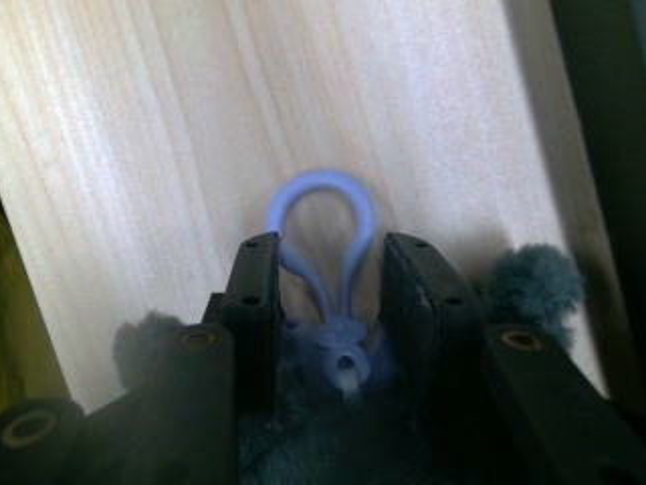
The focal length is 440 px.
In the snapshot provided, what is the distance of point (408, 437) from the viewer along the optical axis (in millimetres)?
82

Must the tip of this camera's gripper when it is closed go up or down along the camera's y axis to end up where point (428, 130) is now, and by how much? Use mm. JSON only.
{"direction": "up", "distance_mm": 34}

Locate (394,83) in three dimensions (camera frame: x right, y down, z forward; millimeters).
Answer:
(17, -39, 108)

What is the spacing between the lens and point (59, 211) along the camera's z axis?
4.91 inches

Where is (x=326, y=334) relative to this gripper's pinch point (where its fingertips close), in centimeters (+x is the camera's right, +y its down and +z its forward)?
(-0.1, 1.3, -1.7)

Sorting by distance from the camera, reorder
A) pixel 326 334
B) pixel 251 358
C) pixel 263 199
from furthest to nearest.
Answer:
1. pixel 263 199
2. pixel 326 334
3. pixel 251 358

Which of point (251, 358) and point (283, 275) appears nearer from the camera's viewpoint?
point (251, 358)

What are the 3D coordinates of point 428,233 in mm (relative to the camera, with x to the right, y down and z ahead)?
(26, -2, 112)

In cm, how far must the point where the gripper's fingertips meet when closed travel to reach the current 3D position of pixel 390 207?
2.2

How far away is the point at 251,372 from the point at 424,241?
0.054 m

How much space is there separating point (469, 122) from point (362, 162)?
0.027 meters

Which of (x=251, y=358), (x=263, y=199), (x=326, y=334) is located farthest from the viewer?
(x=263, y=199)

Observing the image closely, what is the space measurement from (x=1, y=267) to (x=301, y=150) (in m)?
0.153

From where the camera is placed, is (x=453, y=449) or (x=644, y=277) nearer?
(x=453, y=449)

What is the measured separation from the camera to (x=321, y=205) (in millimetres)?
115

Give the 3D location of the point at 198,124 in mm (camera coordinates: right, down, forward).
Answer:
(-33, -32, 116)

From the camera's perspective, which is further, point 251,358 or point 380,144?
point 380,144

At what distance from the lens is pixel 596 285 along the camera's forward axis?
0.110 m

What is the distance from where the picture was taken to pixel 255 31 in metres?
0.111

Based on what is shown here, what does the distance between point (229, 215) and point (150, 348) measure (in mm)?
47

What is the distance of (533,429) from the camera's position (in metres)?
0.054

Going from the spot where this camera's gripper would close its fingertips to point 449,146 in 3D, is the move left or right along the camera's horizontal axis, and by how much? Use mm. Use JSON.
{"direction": "right", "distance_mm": 29}

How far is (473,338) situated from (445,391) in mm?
11

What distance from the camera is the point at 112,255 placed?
0.410 feet

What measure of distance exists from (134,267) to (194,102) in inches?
1.98

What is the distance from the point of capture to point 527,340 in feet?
0.233

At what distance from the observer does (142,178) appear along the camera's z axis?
0.120m
